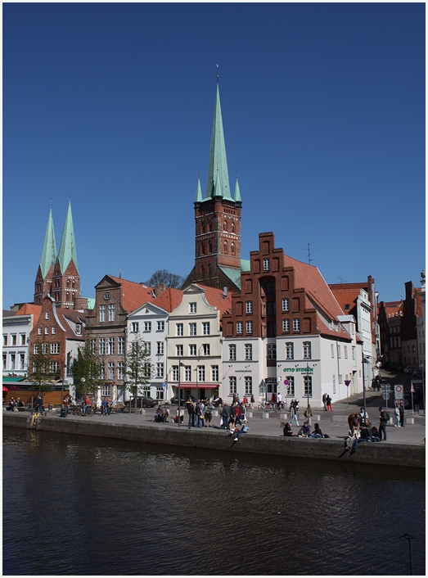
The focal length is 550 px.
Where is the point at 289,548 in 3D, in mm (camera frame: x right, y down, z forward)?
(2429, 8384, 17828)

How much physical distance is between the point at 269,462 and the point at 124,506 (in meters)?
10.5

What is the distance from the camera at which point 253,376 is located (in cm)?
5653

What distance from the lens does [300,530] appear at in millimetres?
19484

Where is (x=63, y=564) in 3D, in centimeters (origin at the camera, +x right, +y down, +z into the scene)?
(-456, 834, 1673)

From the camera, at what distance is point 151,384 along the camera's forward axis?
62.2m

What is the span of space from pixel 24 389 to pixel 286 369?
96.0ft

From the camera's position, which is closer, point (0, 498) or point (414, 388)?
point (0, 498)

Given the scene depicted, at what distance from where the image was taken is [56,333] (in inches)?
2756

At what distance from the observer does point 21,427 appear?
48531mm

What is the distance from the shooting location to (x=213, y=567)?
16375mm

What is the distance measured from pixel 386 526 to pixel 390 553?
2.66 m

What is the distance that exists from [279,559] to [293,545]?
1198 millimetres

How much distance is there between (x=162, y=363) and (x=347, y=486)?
1519 inches

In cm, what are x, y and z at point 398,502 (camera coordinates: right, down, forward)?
(761, 877, 2273)

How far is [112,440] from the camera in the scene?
4053cm

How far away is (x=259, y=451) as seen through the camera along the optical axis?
32562 mm

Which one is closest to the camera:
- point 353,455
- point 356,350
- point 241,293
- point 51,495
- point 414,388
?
point 51,495

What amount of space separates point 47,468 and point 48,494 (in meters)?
6.07

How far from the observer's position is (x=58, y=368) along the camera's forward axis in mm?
68125

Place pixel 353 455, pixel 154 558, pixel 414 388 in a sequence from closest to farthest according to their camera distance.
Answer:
pixel 154 558, pixel 353 455, pixel 414 388

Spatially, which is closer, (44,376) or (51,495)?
(51,495)

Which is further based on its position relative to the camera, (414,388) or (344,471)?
(414,388)
